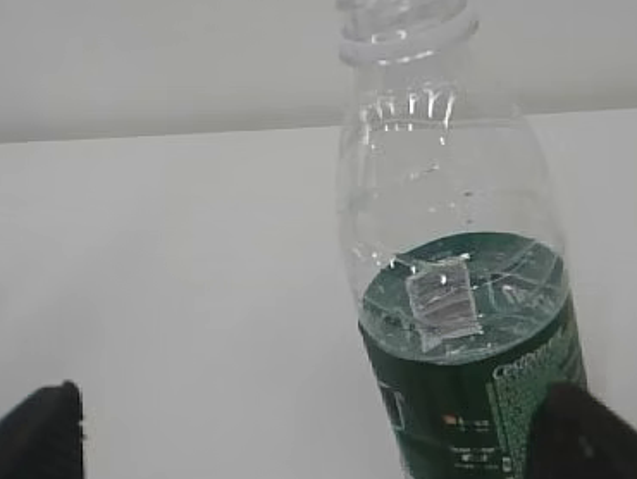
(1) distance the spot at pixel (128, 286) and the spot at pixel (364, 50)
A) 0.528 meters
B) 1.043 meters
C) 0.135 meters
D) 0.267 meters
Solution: D
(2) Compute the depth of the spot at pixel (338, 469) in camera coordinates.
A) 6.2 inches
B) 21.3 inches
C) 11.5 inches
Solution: C
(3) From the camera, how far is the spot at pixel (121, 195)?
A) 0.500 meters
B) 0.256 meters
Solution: A
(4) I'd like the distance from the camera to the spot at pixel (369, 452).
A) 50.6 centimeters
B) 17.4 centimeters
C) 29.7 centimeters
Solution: C
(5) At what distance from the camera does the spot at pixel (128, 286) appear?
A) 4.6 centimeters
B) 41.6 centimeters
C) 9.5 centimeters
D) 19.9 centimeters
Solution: B
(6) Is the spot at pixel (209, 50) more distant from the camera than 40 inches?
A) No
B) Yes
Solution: A
